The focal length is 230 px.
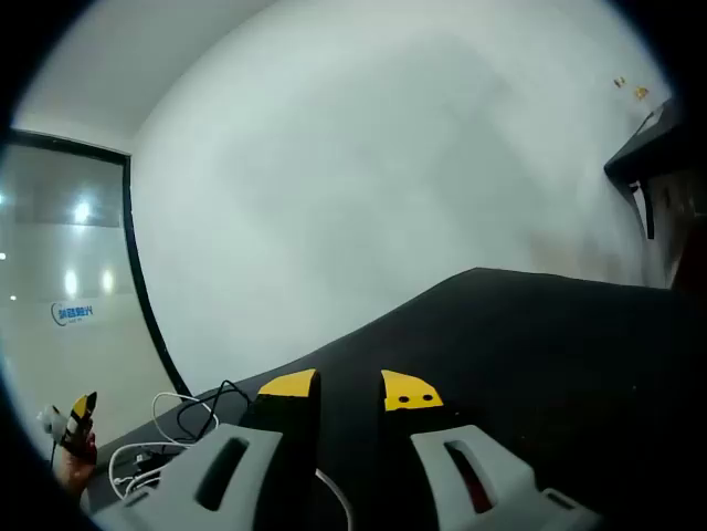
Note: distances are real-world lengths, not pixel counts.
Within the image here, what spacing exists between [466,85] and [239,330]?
1073mm

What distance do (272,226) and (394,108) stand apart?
49.6 cm

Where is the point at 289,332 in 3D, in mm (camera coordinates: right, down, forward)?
(-180, 196, 636)

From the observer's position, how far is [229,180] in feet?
2.232

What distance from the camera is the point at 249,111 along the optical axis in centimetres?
66.6

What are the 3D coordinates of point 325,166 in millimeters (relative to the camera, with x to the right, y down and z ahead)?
(-75, -271, 604)

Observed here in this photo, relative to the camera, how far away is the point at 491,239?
1.684 ft

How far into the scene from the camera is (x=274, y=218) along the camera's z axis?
0.640m

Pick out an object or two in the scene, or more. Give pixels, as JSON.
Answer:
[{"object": "black tabletop", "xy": [530, 332]}]

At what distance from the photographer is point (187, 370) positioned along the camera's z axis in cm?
77.3

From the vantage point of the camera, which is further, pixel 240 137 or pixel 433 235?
pixel 240 137

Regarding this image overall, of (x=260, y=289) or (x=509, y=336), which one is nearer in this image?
(x=509, y=336)

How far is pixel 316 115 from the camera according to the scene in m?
0.607

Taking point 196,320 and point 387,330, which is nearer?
point 387,330

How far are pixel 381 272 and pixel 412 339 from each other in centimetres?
29.3

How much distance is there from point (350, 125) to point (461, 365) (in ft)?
2.118

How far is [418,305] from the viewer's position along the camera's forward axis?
0.458 m

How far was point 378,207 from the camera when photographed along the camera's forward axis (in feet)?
1.888
